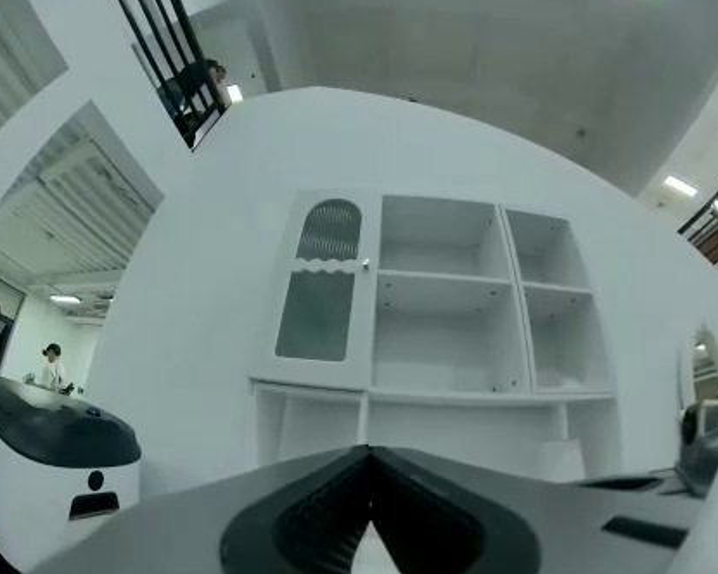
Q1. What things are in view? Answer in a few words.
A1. White cabinet, shelves, gripper, mirror, railings, ceiling lights, people

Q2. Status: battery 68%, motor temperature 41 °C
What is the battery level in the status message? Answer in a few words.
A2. 68%

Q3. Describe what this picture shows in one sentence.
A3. A robot's gripper faces a white cabinet with open shelves and a glass-panelled door against a white wall, with people visible in the background.

Q4. Out of the point at (333, 358) and the white cabinet door at (324, 286), which is closer in? Answer in JSON.
A4. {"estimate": "point at (333, 358)"}

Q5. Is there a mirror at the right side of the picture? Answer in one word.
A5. Yes

